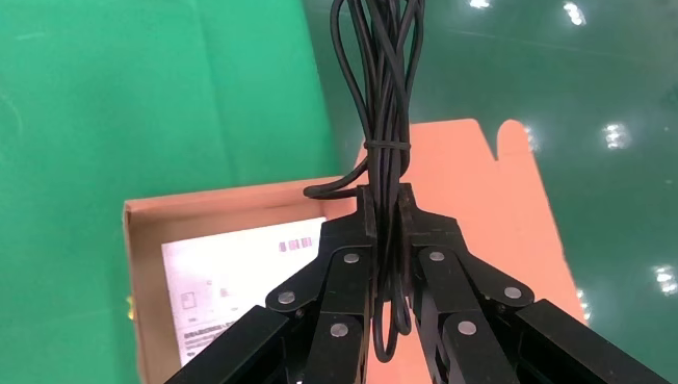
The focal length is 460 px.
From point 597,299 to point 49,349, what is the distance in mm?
549

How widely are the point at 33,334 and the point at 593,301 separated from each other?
553 mm

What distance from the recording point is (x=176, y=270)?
371 mm

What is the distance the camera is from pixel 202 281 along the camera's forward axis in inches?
14.87

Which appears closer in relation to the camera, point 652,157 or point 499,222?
point 499,222

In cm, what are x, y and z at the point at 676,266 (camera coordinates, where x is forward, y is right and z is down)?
(57.6, 44.6, 9.9)

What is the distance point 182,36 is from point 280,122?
12.6 cm

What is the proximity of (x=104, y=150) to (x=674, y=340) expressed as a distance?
68.2 cm

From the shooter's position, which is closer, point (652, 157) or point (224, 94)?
point (224, 94)

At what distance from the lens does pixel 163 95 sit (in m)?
0.429

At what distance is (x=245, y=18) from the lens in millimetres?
460

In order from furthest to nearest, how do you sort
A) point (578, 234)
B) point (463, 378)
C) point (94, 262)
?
point (578, 234) → point (94, 262) → point (463, 378)

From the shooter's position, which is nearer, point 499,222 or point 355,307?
point 355,307

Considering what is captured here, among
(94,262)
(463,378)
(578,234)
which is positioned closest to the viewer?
(463,378)

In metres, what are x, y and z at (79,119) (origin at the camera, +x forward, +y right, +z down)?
(0.394, -0.221, -0.062)

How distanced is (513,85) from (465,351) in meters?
0.542

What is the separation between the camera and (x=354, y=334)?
89 mm

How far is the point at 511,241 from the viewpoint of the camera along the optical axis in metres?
0.444

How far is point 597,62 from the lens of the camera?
1.996 ft

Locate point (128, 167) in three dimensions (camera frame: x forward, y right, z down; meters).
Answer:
(0.398, -0.181, -0.021)

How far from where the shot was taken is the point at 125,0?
1.458 ft

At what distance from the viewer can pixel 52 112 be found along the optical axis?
0.385 meters
